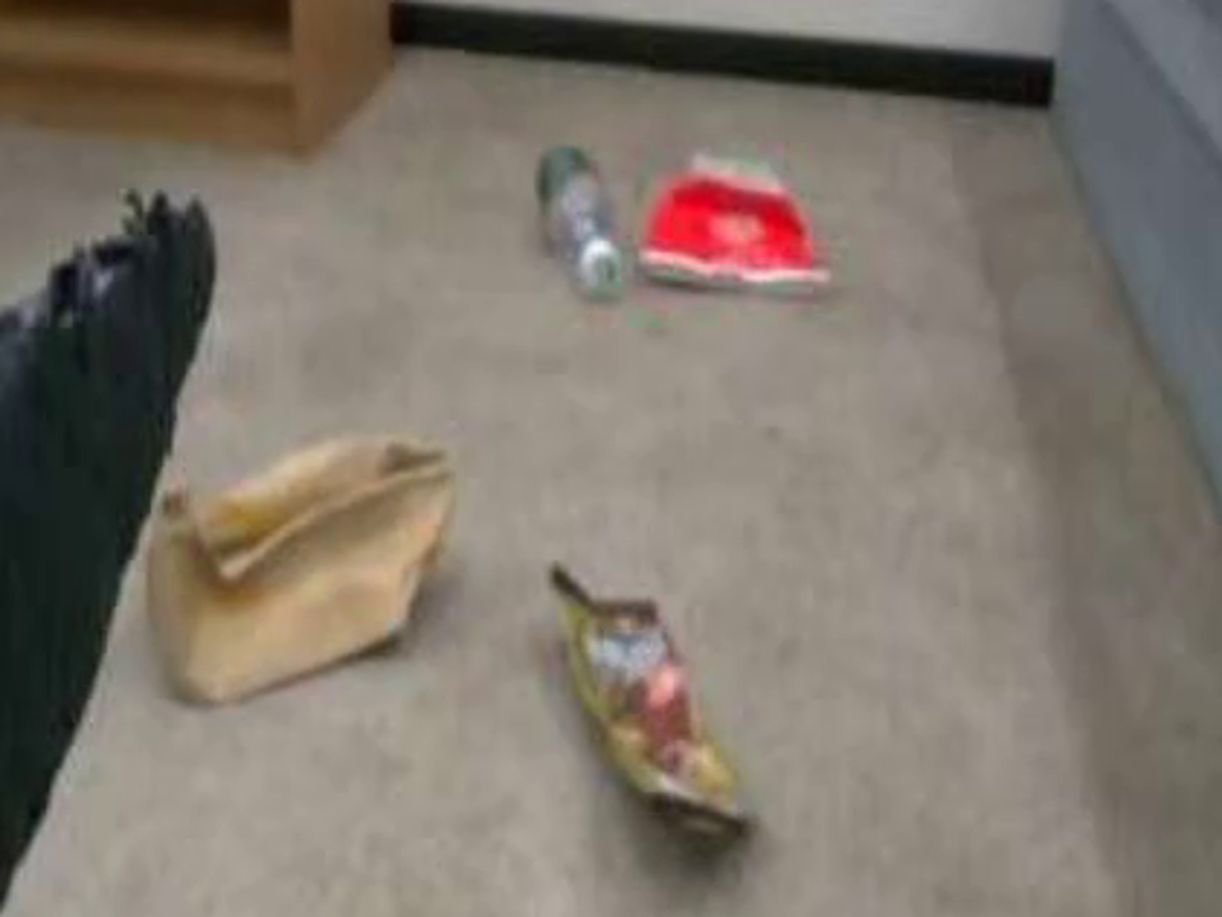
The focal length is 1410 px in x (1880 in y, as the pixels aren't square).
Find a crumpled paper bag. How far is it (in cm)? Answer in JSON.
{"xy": [306, 561], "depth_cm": 78.2}
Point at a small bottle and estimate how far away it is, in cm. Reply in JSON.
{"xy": [576, 221], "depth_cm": 123.0}
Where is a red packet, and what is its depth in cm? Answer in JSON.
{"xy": [732, 227], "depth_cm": 124.7}
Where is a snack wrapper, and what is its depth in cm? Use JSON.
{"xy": [642, 692], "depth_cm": 74.9}
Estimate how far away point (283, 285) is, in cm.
118.6
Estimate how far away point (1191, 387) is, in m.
1.005
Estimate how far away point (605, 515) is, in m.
0.919
